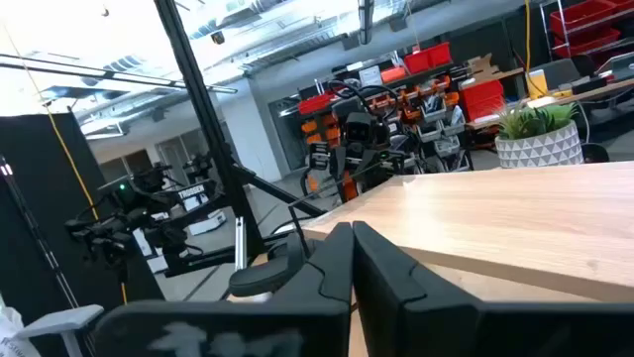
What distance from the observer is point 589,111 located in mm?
2626

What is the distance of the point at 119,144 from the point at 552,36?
5.755m

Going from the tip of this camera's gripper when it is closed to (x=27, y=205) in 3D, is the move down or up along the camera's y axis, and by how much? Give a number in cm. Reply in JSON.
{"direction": "down", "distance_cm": 13.2}

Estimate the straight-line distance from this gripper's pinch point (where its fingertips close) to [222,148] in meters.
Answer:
0.731

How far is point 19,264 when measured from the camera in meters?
1.720

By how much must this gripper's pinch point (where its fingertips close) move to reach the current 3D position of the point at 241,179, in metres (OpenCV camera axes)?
(-0.203, -0.018, 0.693)

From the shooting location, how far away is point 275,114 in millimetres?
4679

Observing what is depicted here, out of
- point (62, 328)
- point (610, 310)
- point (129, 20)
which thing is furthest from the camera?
point (129, 20)

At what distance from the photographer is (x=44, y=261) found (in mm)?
1830

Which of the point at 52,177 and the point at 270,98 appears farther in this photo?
the point at 270,98

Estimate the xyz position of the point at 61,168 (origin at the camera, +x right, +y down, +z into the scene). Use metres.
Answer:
(-1.686, -0.077, 2.086)

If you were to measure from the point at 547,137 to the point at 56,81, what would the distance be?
185.91 inches

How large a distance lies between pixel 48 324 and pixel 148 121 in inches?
151.25

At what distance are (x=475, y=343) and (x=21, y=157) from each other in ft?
8.429

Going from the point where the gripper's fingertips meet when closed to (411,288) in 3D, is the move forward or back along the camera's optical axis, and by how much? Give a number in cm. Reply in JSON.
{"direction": "back", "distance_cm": 4.7}

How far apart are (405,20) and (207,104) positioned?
4488 millimetres

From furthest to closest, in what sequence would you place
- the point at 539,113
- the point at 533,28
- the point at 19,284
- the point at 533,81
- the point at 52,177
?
the point at 533,28, the point at 533,81, the point at 52,177, the point at 19,284, the point at 539,113

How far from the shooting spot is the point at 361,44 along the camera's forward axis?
4596mm

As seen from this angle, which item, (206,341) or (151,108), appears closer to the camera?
(206,341)

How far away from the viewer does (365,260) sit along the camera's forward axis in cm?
8.1

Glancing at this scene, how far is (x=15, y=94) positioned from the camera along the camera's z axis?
3.233 meters

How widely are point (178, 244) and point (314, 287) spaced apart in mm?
920

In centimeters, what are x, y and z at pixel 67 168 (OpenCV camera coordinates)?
(-168.0, -7.9, 212.8)

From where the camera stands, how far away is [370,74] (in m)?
2.254

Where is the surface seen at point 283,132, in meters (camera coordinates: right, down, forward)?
(-0.498, -0.690, 4.671)

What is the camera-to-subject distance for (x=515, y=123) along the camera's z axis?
0.601m

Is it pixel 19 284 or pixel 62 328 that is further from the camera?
pixel 19 284
